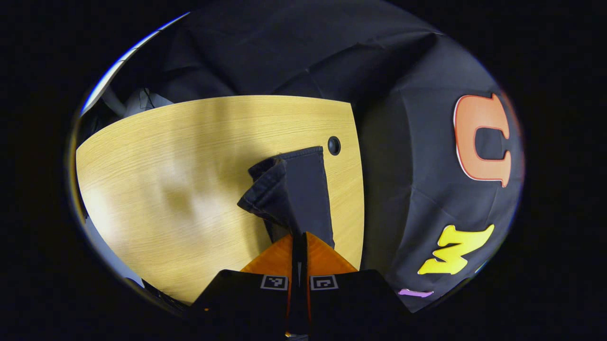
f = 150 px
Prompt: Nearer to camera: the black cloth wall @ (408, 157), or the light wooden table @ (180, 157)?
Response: The light wooden table.

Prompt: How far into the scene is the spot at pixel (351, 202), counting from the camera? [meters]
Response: 0.500 meters.

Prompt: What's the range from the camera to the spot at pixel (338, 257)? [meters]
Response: 0.092 meters.

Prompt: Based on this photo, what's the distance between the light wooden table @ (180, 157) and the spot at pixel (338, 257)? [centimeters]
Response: 24.4 centimeters.

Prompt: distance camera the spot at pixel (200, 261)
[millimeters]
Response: 185 millimeters.

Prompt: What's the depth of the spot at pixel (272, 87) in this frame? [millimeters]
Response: 594 millimeters.

